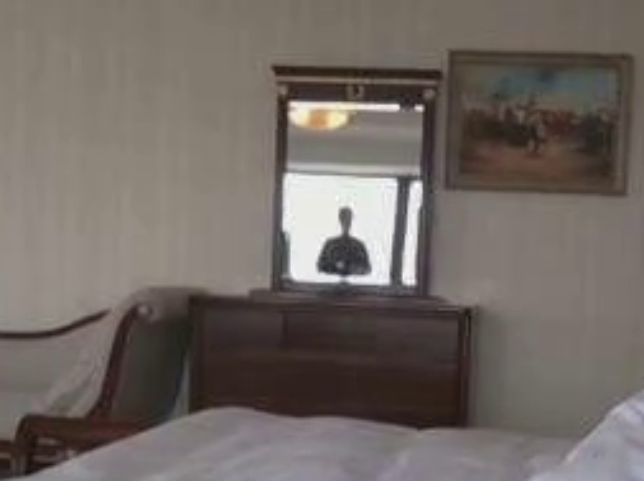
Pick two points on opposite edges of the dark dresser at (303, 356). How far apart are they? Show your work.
Physical size ~ 112.4 cm
Edge pixels: (192, 351), (467, 365)
Apparent size = sqrt((467 - 192)**2 + (365 - 351)**2) = 275 px
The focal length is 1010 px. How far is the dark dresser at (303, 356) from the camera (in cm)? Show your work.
Depth = focal length * physical size / apparent size = 1010 * 112.4 / 275 = 412.8 cm
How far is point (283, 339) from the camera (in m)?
4.068
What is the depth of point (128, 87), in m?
4.496
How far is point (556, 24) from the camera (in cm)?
435.8
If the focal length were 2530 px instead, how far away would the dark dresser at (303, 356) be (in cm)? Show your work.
Depth = focal length * physical size / apparent size = 2530 * 112.4 / 275 = 1034.1 cm
